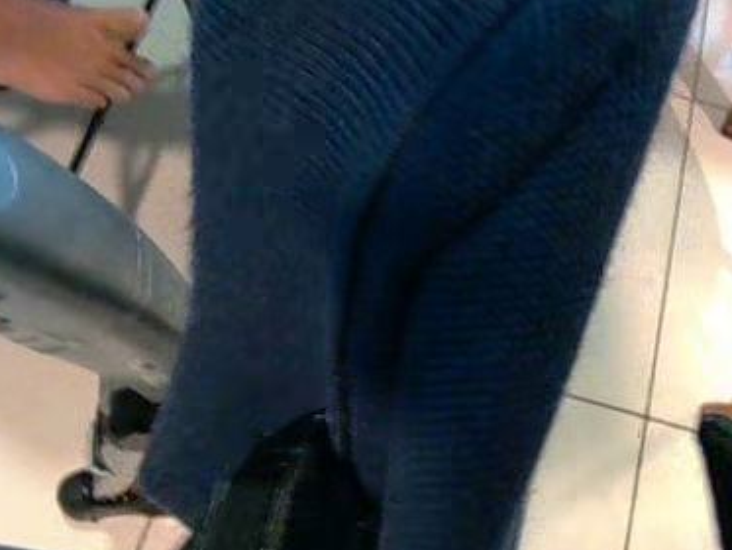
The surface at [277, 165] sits 87 millimeters from the camera.
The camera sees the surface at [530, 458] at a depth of 82 millimeters.
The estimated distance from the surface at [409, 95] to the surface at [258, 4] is 19 millimeters.
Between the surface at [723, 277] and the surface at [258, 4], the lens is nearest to the surface at [258, 4].
